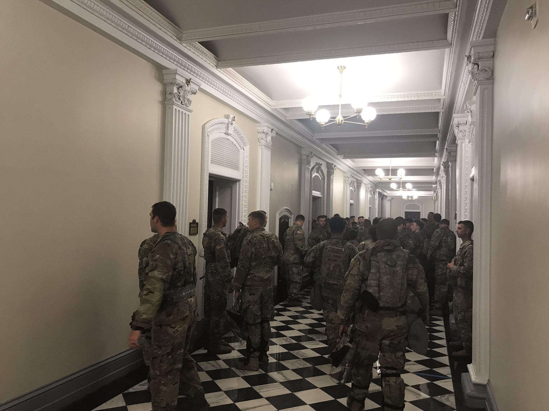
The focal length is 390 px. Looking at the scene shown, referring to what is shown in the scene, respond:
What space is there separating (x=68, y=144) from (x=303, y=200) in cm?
758

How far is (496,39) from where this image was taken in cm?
355

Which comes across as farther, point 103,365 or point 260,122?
point 260,122

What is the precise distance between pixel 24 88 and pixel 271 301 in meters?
3.27

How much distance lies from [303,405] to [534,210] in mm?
2730

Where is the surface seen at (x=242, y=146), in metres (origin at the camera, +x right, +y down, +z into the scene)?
(-0.57, -1.06, 7.10)

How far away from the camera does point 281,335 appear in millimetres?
6047

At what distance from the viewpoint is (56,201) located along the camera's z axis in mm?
3369

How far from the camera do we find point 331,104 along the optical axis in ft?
24.2

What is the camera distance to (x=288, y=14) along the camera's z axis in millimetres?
4234

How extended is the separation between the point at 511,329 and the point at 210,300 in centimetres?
359

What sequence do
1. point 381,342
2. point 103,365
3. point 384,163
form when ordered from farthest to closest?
point 384,163 > point 103,365 > point 381,342

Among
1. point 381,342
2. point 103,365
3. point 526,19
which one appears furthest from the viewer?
point 103,365

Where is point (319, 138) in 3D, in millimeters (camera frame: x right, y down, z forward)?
(1277, -1891, 11117)

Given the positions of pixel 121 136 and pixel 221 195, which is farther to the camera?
pixel 221 195

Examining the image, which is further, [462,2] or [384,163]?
[384,163]

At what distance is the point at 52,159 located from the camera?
10.9 feet

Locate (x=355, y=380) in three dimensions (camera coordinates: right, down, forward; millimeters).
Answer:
(701, 1513, 3385)

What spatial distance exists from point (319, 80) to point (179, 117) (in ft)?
9.28

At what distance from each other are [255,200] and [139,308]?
4.85 meters

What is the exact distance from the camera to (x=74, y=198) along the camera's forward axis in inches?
140

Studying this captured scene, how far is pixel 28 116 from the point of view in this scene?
310cm

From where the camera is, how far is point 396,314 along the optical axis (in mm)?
3291
